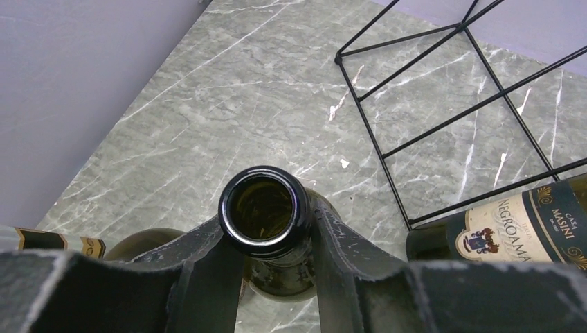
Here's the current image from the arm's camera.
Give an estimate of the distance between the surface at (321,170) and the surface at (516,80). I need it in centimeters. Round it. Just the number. 31
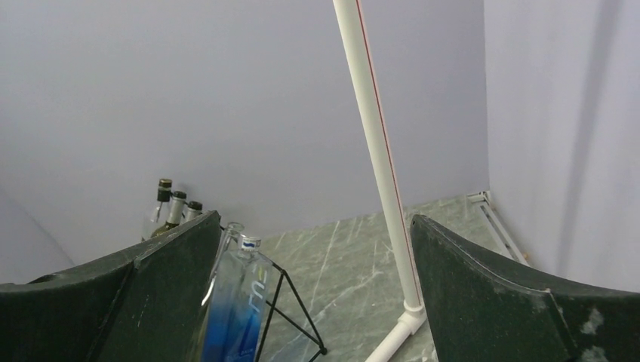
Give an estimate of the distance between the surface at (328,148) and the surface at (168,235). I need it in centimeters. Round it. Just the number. 66
